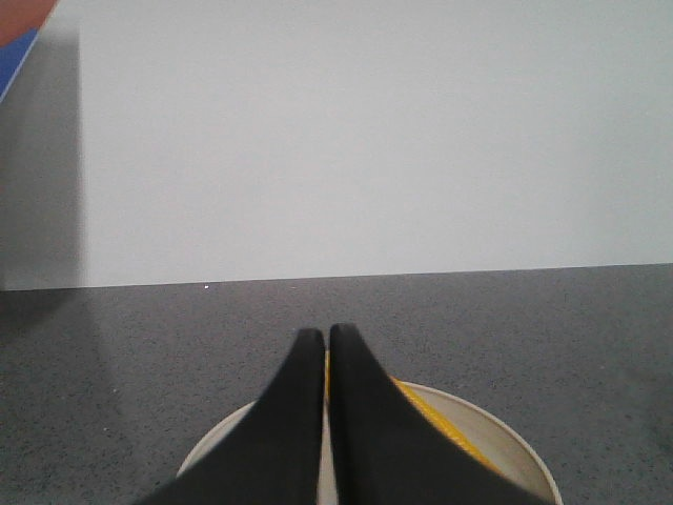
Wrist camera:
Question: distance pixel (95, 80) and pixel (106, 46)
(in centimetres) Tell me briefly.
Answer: About 4.1 centimeters apart.

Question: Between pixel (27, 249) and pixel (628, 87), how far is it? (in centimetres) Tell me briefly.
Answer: They're about 75.2 centimeters apart.

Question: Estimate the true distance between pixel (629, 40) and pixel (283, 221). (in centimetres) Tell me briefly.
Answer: Straight line: 45.8 centimeters.

